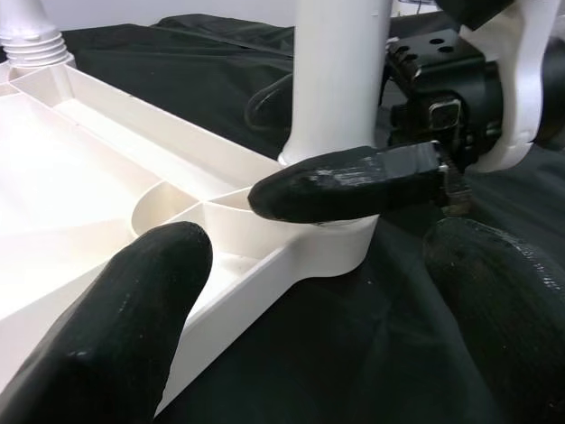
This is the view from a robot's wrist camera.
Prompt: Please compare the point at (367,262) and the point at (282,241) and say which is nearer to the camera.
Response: point at (282,241)

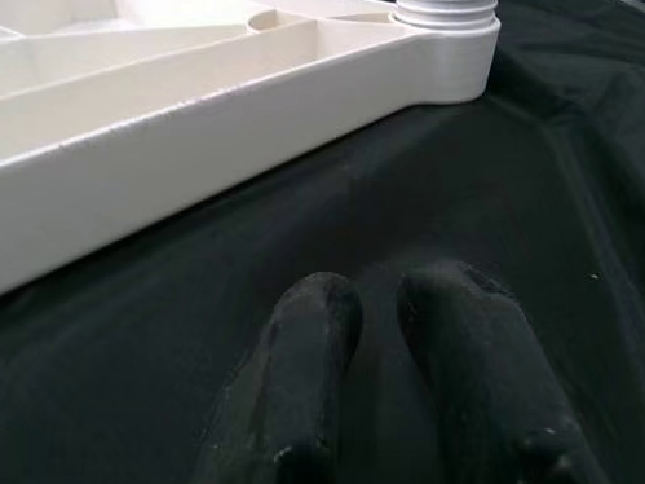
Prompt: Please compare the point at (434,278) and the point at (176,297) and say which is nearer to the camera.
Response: point at (434,278)

